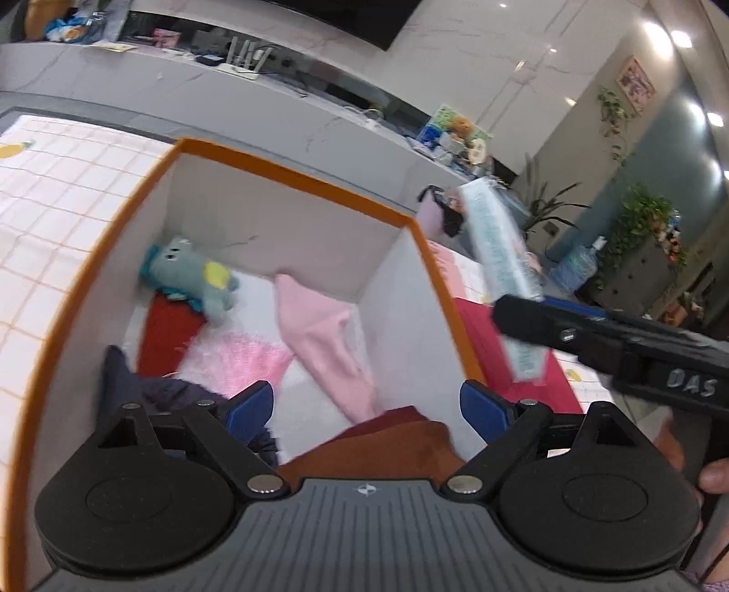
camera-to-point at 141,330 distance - 0.2 m
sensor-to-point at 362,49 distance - 1.4 m
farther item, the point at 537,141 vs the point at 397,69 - the point at 537,141
